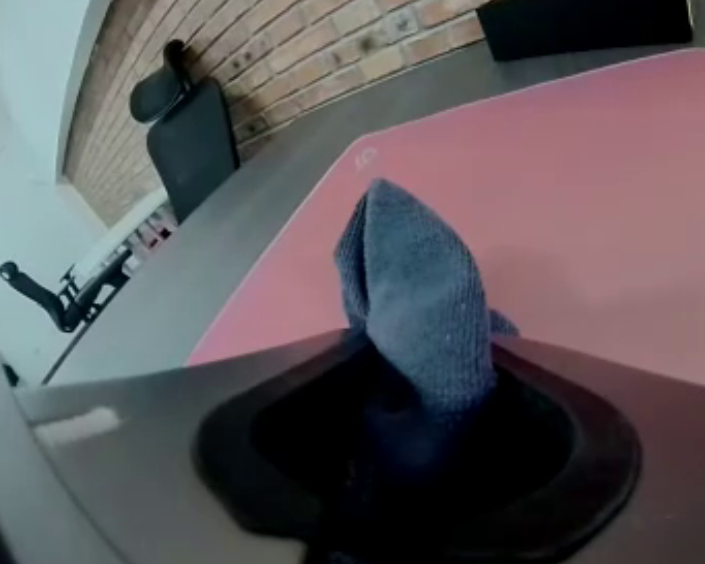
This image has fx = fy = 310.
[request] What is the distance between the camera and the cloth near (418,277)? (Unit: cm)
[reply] Roughly 9.1 cm from the viewpoint.
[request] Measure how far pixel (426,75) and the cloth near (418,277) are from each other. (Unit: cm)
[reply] I get 49.2 cm.
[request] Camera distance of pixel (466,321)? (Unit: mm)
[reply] 84 mm or so.
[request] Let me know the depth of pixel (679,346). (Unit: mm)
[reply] That's 74 mm.
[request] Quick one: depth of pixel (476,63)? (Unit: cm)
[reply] It's 35.4 cm away.
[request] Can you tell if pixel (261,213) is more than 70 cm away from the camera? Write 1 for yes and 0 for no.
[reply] 0
